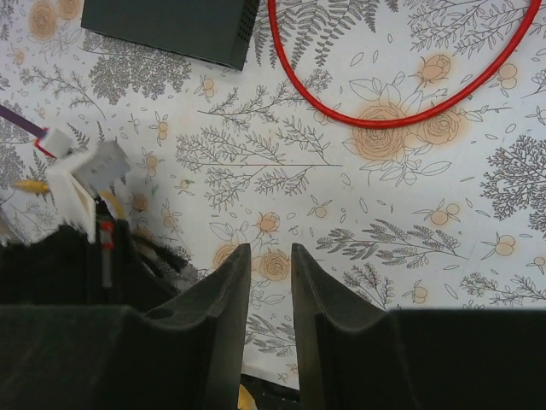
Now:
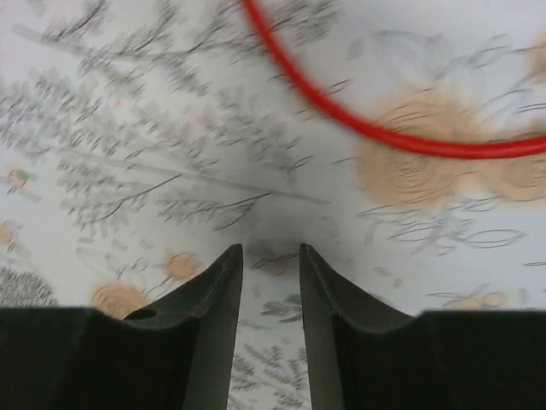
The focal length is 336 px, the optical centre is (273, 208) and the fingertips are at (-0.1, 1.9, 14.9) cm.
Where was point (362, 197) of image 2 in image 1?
[359, 158]
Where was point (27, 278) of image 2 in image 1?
[178, 250]
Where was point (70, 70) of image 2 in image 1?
[217, 124]
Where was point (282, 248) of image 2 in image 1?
[322, 199]
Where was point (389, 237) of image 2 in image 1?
[379, 179]
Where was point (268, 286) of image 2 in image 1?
[317, 227]
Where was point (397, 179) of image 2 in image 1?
[375, 144]
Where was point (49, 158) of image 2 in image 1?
[201, 170]
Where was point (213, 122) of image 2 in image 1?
[281, 135]
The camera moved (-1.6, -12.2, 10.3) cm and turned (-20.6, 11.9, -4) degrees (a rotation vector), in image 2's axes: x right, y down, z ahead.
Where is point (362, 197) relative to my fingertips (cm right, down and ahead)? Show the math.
In image 1: (359, 158)
Lens distortion: small
Corrected for the turn = (359, 158) rotated by (20.6, -11.9, 4) degrees = (301, 30)
Parallax in y = 30 − 197 = -167 px
Pixels from centre = 30 − 208 = -178 px
Depth = (focal length × move down − pixels from centre × move ahead) ÷ parallax = (336 × (-12.2) − (-178) × 10.3) ÷ (-167) = (-4099.2 − (-1833.4)) ÷ (-167) = -2265.8 ÷ (-167) = 13.6 cm
Right of the camera = (x − centre x) × depth ÷ focal length = (362 − 273) × 13.6 ÷ 336 = 3.6 cm
Down from the camera = (y − centre y) × depth ÷ focal length = (197 − 208) × 13.6 ÷ 336 = -0.4 cm
From the fingertips = (right, down, depth) − fingertips = (3.6, -0.4, 13.6) − (-0.1, 1.9, 14.9) = (3.7, -2.3, -1.3) cm
If I closed now, would that point be between the fingertips? no
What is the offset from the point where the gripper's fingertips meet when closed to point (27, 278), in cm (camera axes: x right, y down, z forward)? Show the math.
In image 1: (178, 250)
Lens distortion: small
Corrected for the turn = (178, 250) rotated by (20.6, -11.9, 4) degrees = (94, 115)
Parallax in y = 115 − 278 = -163 px
Pixels from centre = 115 − 208 = -93 px
Depth = (focal length × move down − pixels from centre × move ahead) ÷ parallax = (336 × (-12.2) − (-93) × 10.3) ÷ (-163) = (-4099.2 − (-957.9)) ÷ (-163) = -3141.3 ÷ (-163) = 19.3 cm
Right of the camera ≈ -14.3 cm
Down from the camera ≈ 4.0 cm
From the fingertips = (right, down, depth) − fingertips = (-14.3, 4.0, 19.3) − (-0.1, 1.9, 14.9) = (-14.2, 2.1, 4.4) cm
If I closed now, would that point be between the fingertips? no
